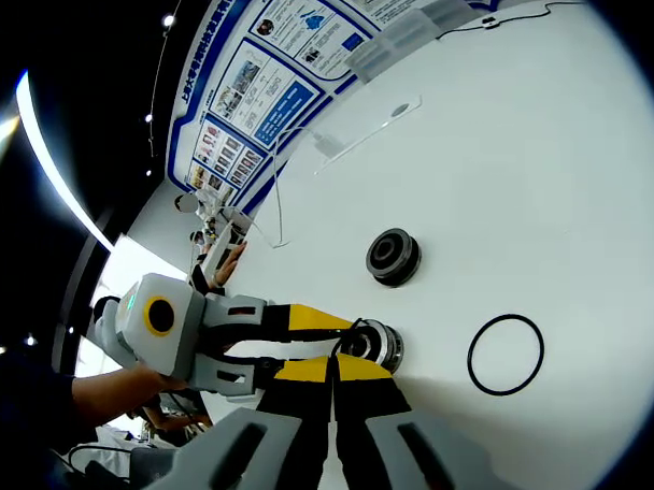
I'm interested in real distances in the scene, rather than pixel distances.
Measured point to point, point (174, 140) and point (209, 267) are 239.0 cm apart.
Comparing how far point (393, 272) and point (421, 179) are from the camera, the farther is point (421, 179).
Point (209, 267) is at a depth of 189.7 cm.
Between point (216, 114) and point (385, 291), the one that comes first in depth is point (385, 291).
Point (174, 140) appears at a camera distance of 269.6 cm.
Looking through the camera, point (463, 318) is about 11.1 cm away.
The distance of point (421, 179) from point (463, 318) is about 14.6 cm.
